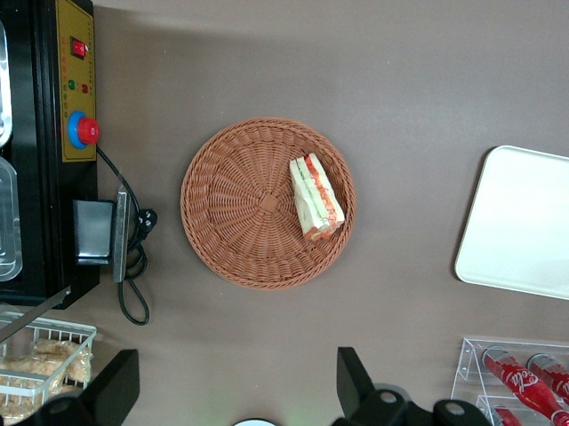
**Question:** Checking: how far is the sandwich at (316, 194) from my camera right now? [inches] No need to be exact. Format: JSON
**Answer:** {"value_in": 21}

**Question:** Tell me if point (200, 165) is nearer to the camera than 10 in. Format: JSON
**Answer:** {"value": false}

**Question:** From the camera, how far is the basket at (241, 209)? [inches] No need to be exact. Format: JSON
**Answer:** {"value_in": 24}

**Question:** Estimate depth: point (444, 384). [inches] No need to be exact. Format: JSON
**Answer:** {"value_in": 28}

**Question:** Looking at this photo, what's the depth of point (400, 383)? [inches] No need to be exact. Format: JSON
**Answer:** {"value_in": 28}

